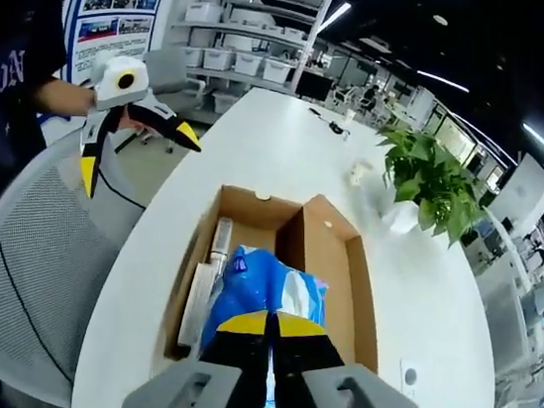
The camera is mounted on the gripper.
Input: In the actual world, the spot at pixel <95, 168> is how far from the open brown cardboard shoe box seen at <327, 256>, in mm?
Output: ~382 mm
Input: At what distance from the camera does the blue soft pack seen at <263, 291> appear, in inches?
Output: ~4.9 in
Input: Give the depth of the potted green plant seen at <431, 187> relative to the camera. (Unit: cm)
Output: ~42.2 cm
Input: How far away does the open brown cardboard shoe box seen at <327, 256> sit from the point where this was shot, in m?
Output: ~0.352 m
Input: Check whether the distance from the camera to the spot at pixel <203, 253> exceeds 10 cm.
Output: Yes
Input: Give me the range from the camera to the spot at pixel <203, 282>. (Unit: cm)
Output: ~24.9 cm
